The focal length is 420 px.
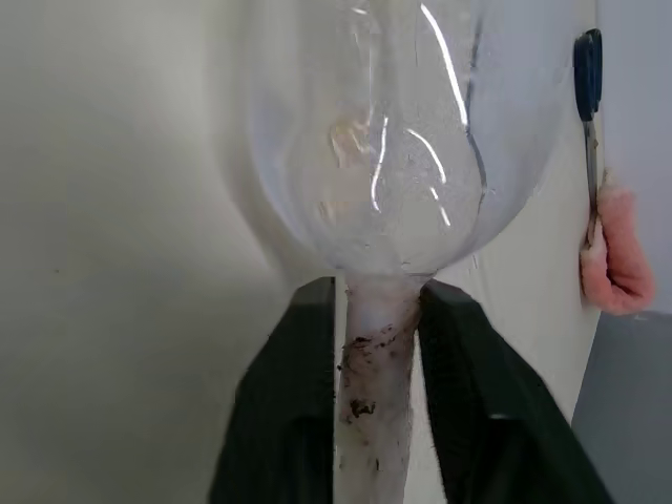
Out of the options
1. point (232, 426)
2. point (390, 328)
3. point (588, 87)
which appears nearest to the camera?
point (232, 426)

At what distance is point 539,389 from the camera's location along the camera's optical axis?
64 millimetres

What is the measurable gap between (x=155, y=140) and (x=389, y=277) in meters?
0.060

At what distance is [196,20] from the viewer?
0.098m

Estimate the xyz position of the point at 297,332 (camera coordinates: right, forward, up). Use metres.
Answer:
(-0.006, 0.072, -0.014)

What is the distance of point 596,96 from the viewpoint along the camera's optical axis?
41.6cm

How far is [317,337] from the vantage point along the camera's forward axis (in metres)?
0.071

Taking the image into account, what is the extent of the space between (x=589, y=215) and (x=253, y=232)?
0.491m

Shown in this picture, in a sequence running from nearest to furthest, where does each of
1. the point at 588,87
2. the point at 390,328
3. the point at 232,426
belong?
the point at 232,426 → the point at 390,328 → the point at 588,87

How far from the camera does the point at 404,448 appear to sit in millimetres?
91

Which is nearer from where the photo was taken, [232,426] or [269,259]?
[232,426]

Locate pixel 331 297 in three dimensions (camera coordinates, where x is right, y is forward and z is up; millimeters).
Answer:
(0, 83, -9)

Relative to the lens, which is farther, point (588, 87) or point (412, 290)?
point (588, 87)

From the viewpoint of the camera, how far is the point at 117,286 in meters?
0.086

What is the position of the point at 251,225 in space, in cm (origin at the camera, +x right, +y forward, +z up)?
(-2.1, 11.0, 0.7)

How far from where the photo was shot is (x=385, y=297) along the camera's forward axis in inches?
3.46

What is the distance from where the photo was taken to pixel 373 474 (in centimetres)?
9.0

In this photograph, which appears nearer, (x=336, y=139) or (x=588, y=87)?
(x=336, y=139)

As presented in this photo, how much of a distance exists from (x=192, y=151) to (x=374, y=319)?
58 mm

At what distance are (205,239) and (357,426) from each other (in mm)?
56

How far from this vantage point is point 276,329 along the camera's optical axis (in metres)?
0.072

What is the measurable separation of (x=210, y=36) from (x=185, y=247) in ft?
0.173

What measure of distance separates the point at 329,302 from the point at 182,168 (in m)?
0.048
